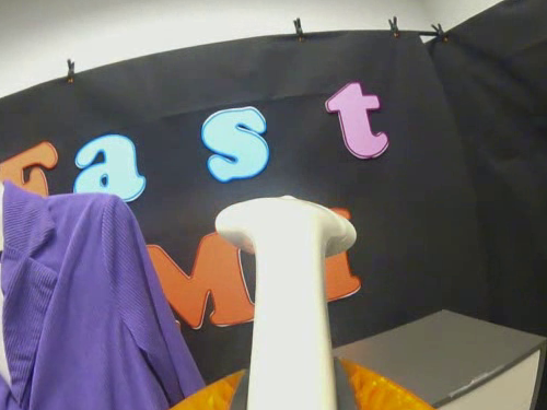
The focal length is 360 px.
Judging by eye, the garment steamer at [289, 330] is 12 cm from the camera.
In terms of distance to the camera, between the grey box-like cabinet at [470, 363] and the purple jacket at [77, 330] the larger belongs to the grey box-like cabinet.
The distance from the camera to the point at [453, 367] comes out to 49 cm.
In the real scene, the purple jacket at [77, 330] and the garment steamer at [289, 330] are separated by 35 cm, point to point.
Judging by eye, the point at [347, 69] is 122 cm from the camera.
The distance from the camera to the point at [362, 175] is 116 cm.
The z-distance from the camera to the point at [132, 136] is 106 cm.
